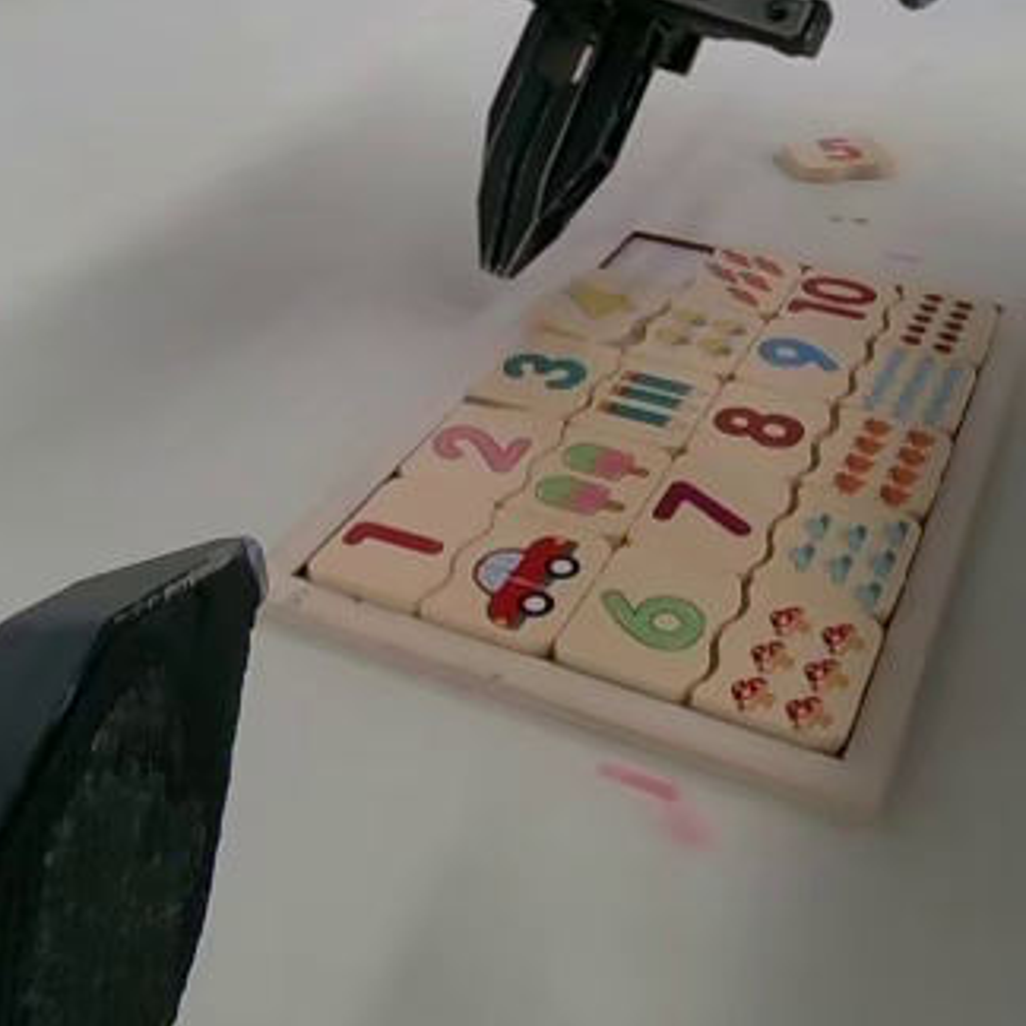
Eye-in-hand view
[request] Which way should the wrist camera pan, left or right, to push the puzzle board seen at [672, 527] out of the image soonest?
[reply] Left.
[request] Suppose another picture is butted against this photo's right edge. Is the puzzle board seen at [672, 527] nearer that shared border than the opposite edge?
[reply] Yes.
